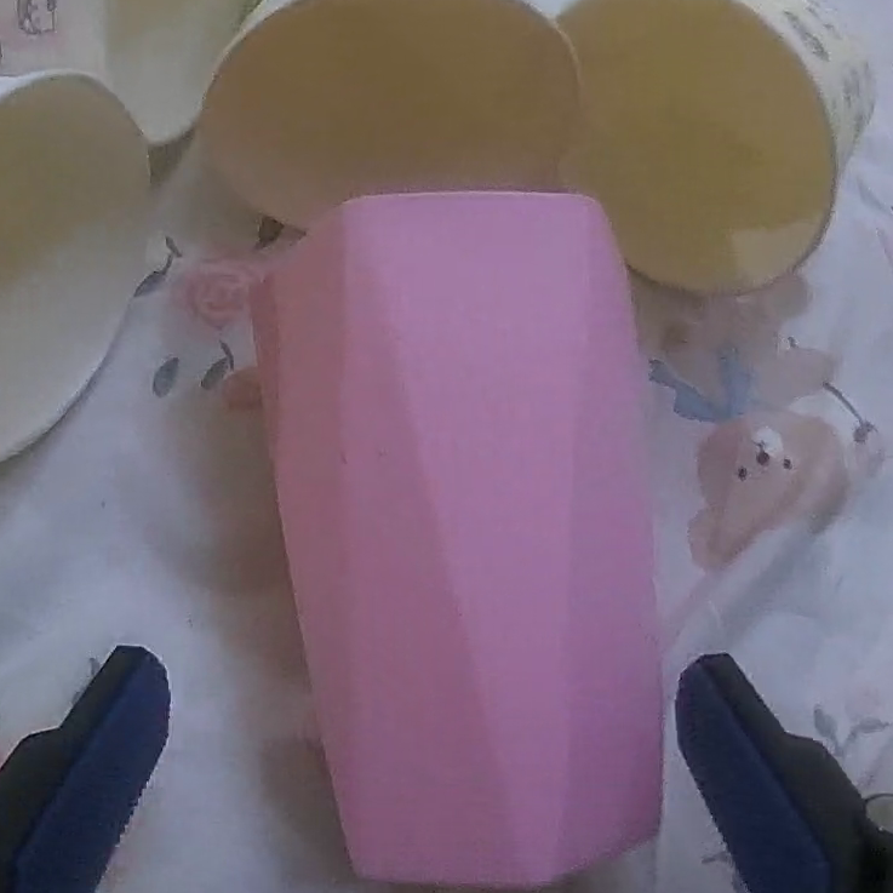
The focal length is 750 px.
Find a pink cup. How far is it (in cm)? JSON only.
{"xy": [452, 370], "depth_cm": 9.6}
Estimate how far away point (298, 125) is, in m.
0.130
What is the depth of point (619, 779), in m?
0.094
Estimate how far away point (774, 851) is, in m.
0.075
